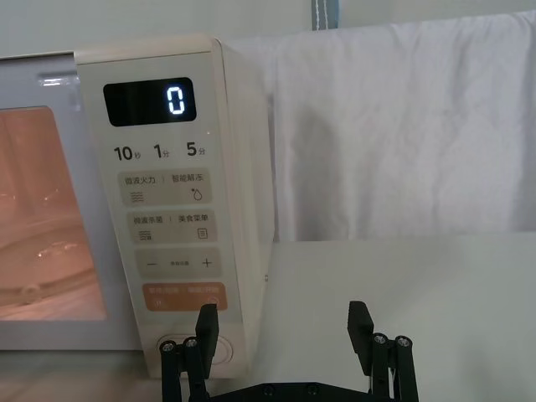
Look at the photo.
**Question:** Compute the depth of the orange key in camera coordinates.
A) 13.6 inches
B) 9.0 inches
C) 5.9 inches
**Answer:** B

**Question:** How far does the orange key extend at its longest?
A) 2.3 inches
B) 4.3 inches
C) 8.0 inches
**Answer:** A

